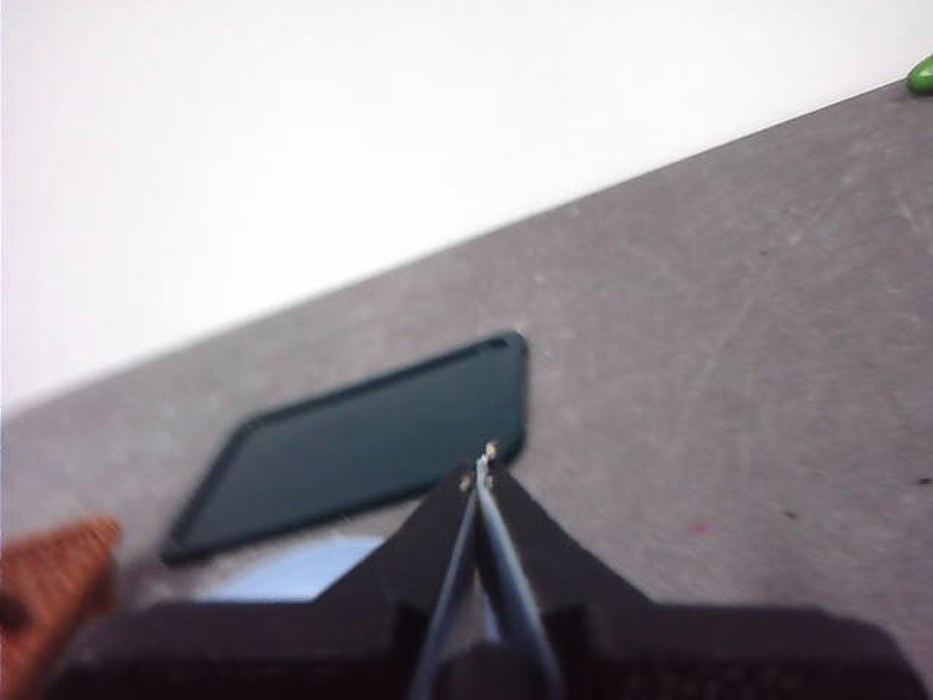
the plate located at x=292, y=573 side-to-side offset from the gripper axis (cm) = left 9.9
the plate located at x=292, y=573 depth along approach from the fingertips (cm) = 17.9
